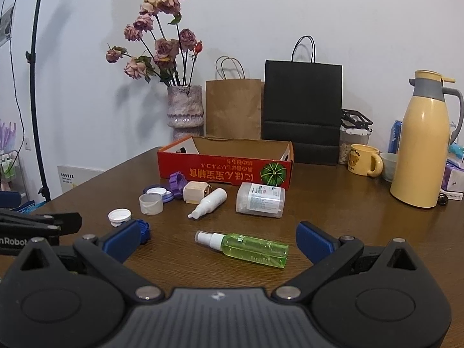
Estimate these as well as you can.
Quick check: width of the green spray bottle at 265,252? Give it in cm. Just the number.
3.1
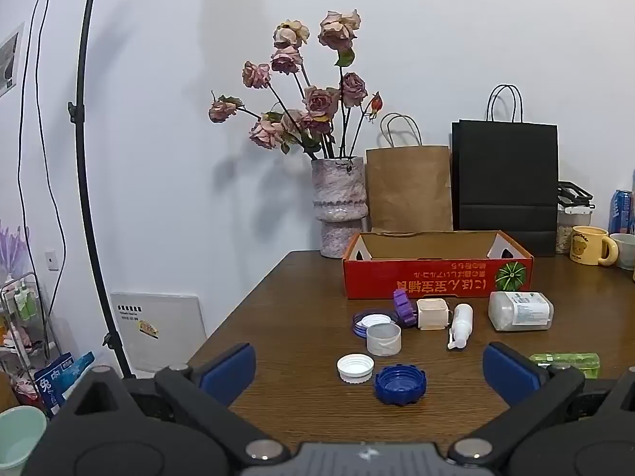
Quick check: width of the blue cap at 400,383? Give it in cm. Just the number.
5.3
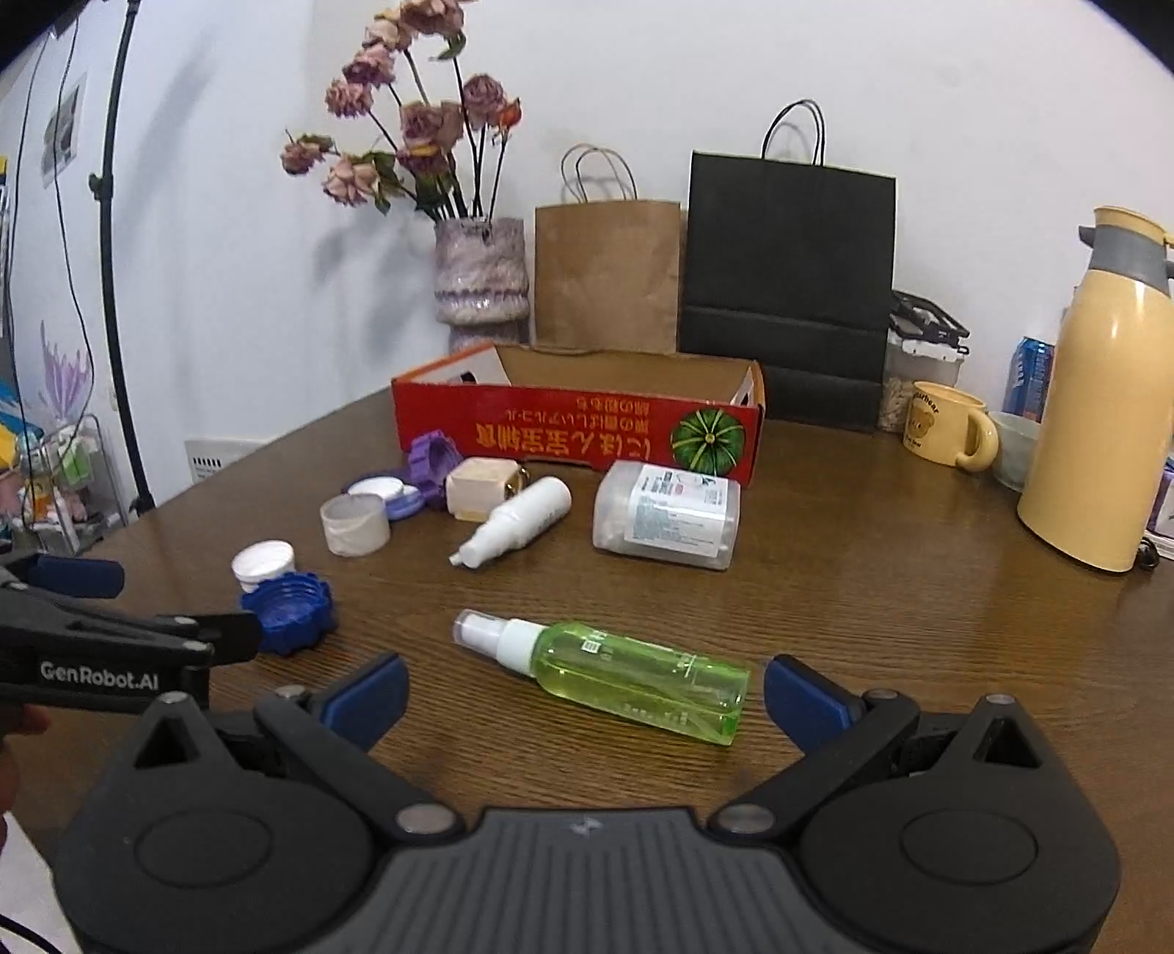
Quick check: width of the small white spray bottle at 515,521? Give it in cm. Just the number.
2.9
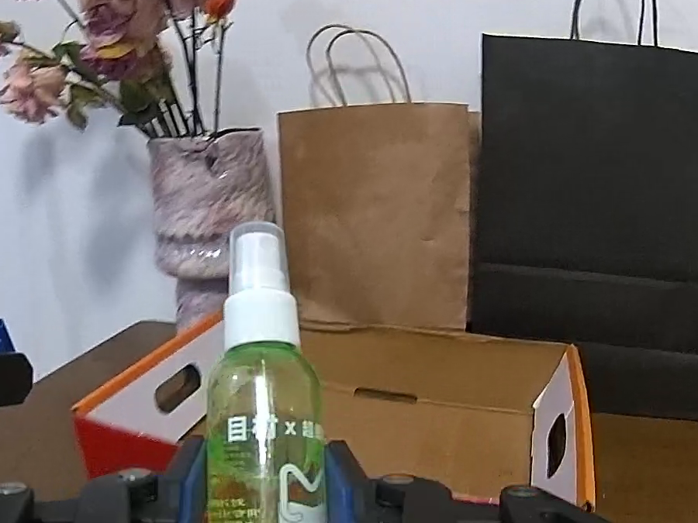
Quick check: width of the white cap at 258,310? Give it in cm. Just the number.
1.6
